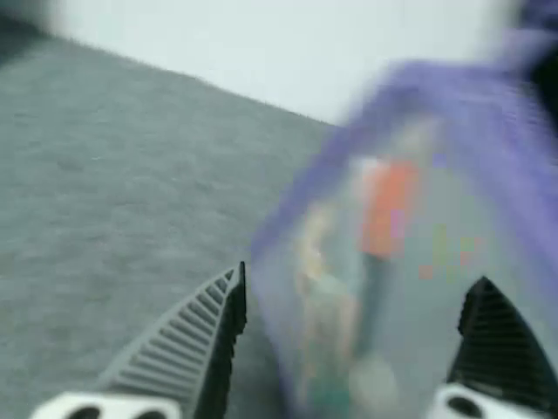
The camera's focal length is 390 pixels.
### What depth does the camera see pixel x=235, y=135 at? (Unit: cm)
43.8 cm.

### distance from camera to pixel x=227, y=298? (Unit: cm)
10.6 cm.

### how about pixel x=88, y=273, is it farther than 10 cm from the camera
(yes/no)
Yes.

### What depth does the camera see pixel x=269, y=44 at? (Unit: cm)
45.1 cm.

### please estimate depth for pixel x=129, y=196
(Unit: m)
0.344 m.

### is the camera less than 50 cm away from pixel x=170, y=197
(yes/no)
Yes.

